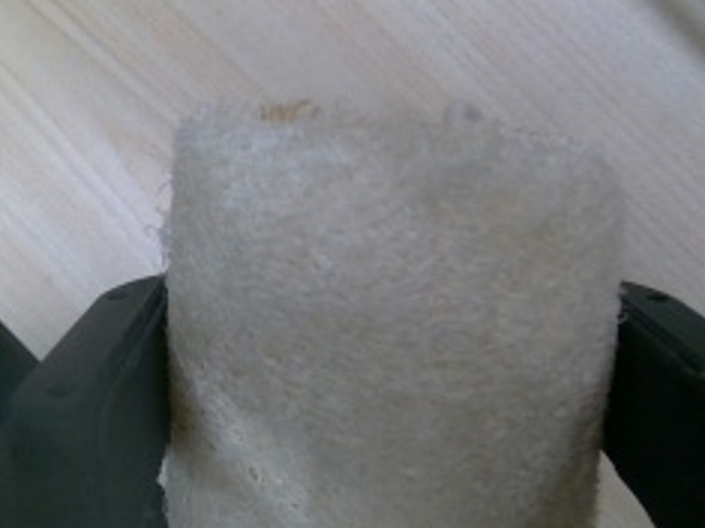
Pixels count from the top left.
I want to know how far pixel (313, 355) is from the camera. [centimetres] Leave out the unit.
7.1
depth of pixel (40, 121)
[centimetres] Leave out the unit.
17.7
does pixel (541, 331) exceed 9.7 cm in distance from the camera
no
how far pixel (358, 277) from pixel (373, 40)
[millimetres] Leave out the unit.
100
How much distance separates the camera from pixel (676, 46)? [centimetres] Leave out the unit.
13.9
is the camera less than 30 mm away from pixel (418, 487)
no
